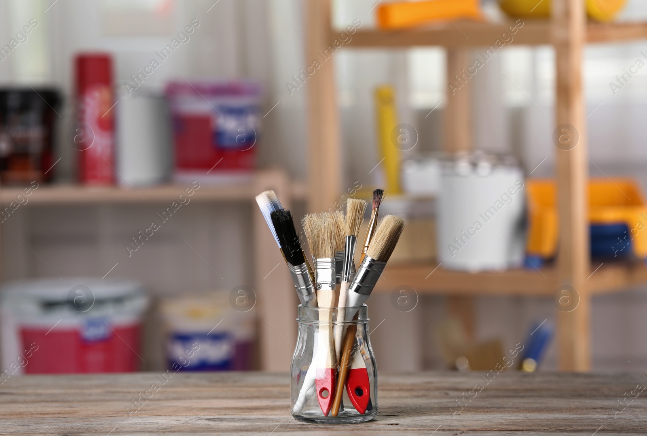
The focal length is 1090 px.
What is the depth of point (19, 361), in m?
2.052
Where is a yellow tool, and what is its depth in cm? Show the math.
Location: (390, 136)
Endpoints: (385, 85), (396, 193)
Apparent size = √((396 - 385)² + (193 - 85)²) = 109 px
Real size ≈ 19.9 cm
Depth = focal length · real size / apparent size = 1090 · 19.9 / 109 = 199.0 cm
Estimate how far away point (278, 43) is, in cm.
221.1
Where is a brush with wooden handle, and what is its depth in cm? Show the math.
Location: (325, 302)
Endpoints: (322, 215), (327, 414)
Apparent size = √((327 - 322)² + (414 - 215)²) = 199 px
Real size ≈ 20.4 cm
Depth = focal length · real size / apparent size = 1090 · 20.4 / 199 = 111.7 cm
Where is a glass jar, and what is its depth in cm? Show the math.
Location: (327, 368)
Endpoints: (328, 308), (335, 422)
Apparent size = √((335 - 328)² + (422 - 308)²) = 114 px
Real size ≈ 11.6 cm
Depth = focal length · real size / apparent size = 1090 · 11.6 / 114 = 110.9 cm
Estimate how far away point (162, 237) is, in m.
2.294
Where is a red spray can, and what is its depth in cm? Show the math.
Location: (95, 119)
Endpoints: (92, 53), (96, 184)
Apparent size = √((96 - 92)² + (184 - 53)²) = 131 px
Real size ≈ 25.1 cm
Depth = focal length · real size / apparent size = 1090 · 25.1 / 131 = 208.8 cm
